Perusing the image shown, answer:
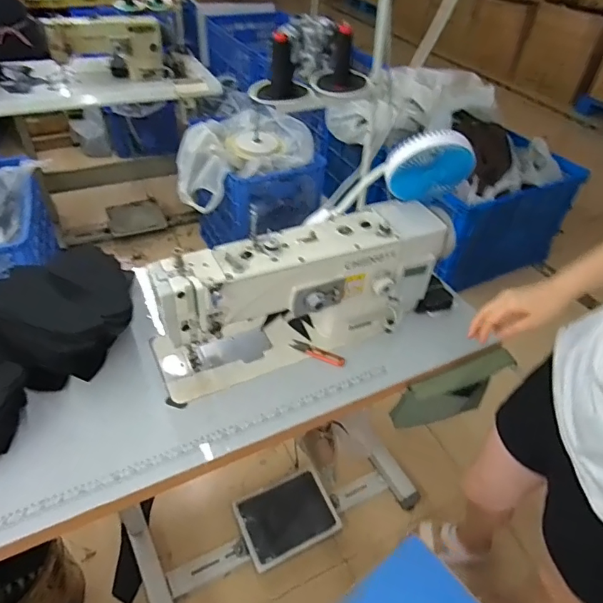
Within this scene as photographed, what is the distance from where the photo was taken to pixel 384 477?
1.49 meters

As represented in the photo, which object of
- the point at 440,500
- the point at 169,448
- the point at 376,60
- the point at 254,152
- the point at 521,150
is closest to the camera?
the point at 169,448

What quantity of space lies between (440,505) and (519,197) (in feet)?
4.38

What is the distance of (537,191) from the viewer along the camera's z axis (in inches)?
79.90

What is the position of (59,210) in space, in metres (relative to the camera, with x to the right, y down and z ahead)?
(-1.205, -0.454, 2.362)

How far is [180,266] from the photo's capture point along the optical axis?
765 millimetres

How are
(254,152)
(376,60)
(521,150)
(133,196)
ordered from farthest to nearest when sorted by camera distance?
(133,196)
(521,150)
(254,152)
(376,60)

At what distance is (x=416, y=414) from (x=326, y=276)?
0.35m

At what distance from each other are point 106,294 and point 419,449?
1046 millimetres

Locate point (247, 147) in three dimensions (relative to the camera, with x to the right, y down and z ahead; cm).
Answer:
(-21.6, -61.6, 189.3)

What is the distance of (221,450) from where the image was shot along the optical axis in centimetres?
79.3

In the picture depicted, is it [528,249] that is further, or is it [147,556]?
[528,249]

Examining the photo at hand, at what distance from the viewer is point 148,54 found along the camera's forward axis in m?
1.99

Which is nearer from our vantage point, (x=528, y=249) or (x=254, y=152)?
(x=254, y=152)

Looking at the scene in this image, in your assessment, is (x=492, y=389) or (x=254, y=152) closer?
(x=492, y=389)

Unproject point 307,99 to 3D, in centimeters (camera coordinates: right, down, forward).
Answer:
(1.2, -40.6, 95.4)

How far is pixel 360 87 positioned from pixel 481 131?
119.5cm

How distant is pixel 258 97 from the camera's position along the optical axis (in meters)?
0.96

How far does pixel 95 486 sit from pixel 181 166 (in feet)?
4.88

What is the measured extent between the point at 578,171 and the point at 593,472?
188.2 cm

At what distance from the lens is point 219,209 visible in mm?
1884

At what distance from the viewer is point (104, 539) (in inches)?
52.18

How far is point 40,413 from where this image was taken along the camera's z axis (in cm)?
80.5
